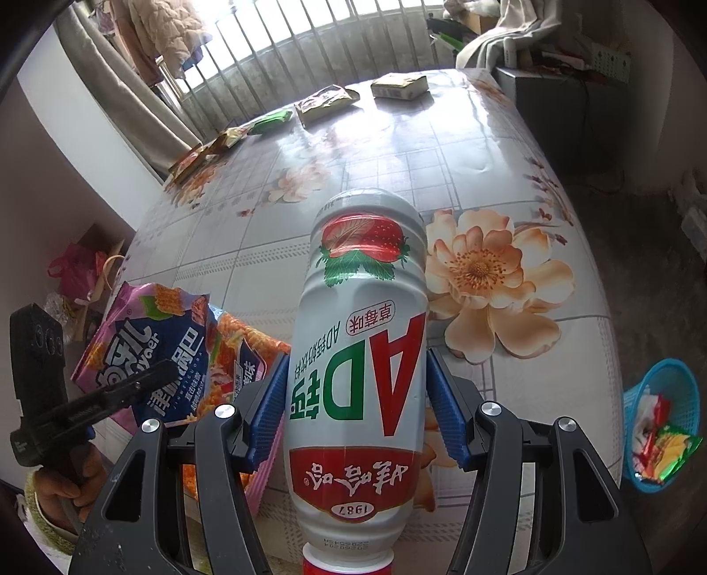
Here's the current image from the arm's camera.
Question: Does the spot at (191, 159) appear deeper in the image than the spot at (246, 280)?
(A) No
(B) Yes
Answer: (B) Yes

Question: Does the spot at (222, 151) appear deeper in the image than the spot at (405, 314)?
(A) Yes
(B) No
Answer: (A) Yes

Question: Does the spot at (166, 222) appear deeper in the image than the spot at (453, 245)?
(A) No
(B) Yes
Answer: (B) Yes

